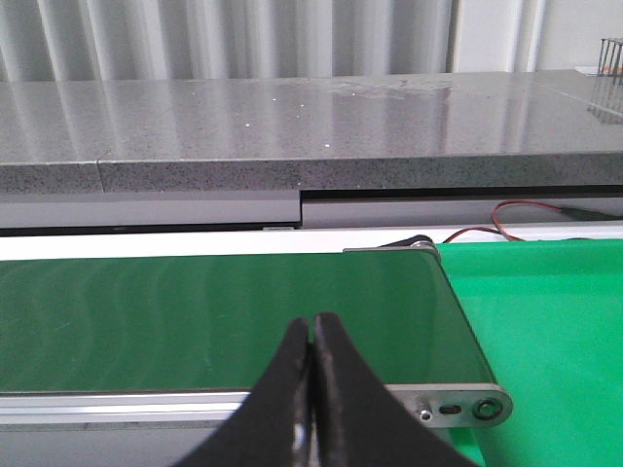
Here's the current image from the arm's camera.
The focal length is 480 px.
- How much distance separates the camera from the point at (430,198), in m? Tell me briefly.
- Roughly 0.579 m from the viewpoint.
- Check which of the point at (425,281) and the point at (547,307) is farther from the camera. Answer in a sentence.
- The point at (547,307) is farther.
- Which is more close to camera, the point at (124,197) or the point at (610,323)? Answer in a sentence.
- The point at (610,323) is closer.
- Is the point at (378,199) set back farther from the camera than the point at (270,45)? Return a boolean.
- False
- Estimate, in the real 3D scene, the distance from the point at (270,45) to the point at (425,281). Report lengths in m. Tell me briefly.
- ~0.797 m
